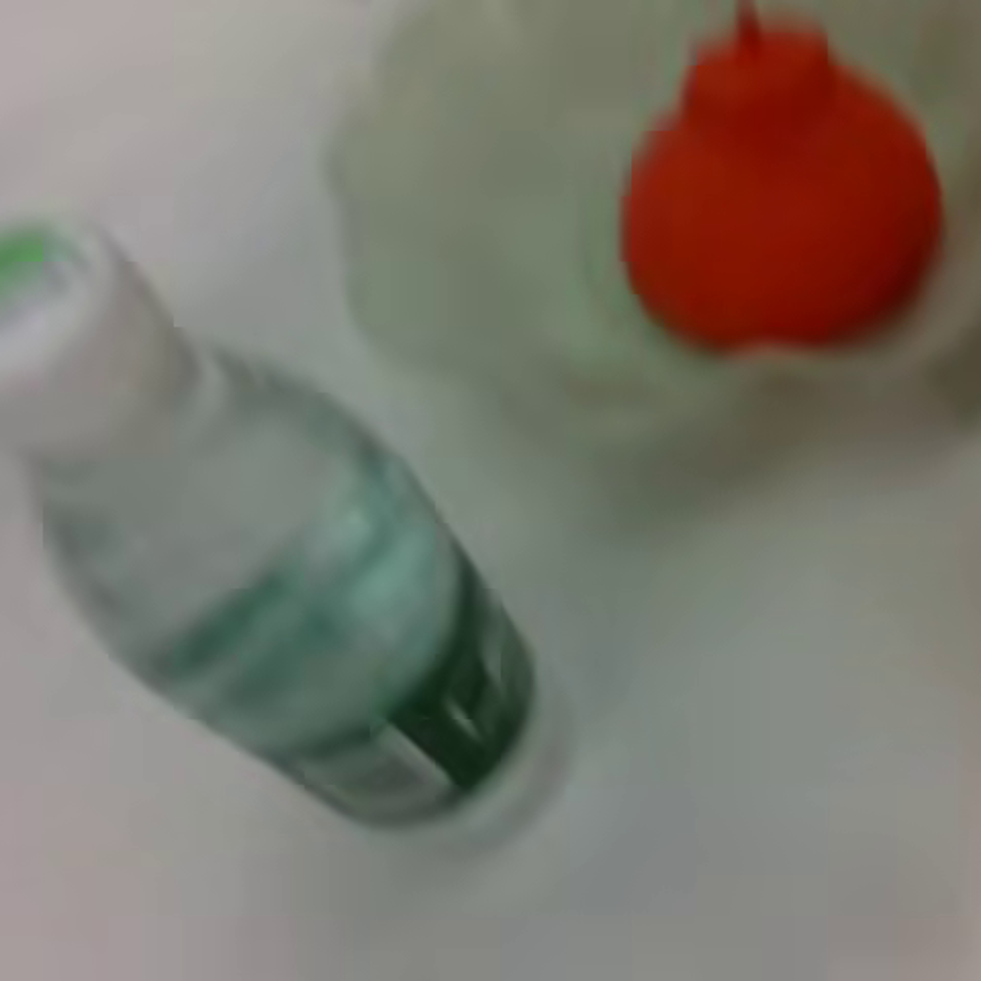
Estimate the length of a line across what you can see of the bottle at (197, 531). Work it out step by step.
Physical span ≈ 5.4 cm
Opposite edges: (103, 641), (319, 390)
Span in pixels = sqrt((319 - 103)^2 + (641 - 390)^2) = 331 px
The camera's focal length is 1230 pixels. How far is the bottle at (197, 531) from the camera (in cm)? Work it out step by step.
Depth = focal length * physical span / span in pixels = 1230 * 5.4 / 331 = 20.1 cm
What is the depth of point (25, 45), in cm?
55.6
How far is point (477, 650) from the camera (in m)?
0.24
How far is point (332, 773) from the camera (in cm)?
23.5
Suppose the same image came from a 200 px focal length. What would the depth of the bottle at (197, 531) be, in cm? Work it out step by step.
Depth = focal length * physical span / span in pixels = 200 * 5.4 / 331 = 3.3 cm
